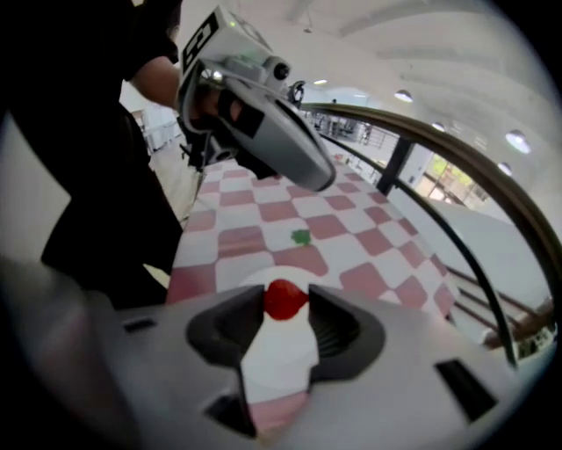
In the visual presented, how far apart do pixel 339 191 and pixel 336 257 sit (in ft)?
0.81

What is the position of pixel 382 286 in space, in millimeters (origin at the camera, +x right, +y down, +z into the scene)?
(176, 115, 190)

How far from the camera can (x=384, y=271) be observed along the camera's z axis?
0.21 metres

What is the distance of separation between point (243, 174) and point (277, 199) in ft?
0.60

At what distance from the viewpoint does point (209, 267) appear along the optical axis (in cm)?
19.4

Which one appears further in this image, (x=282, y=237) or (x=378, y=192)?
(x=378, y=192)

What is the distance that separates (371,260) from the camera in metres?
0.23

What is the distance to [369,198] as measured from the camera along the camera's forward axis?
38.5 centimetres

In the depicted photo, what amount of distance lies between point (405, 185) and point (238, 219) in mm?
597

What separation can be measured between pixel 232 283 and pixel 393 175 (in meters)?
0.64

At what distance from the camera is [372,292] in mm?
184

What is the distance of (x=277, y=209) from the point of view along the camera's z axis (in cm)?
31.0

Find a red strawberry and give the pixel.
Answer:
[285, 299]

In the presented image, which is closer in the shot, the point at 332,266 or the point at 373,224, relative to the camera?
the point at 332,266

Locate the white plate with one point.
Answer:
[279,353]

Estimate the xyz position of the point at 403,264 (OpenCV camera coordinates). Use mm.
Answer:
(259, 92, 221)

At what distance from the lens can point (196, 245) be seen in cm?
21.8

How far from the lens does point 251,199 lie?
33.2cm

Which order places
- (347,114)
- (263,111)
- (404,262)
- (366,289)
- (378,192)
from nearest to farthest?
(263,111) → (366,289) → (404,262) → (378,192) → (347,114)
